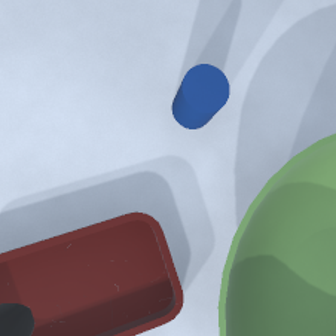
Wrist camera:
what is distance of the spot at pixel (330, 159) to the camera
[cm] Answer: Roughly 20.6cm.
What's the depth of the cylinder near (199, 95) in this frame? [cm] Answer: 19.6cm from the camera.
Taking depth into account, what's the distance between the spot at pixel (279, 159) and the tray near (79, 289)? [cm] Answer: Roughly 12.8cm.
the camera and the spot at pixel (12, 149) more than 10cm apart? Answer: Yes.
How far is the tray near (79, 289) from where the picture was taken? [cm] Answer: About 21.9cm from the camera.
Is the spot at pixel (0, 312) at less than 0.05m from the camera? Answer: No.
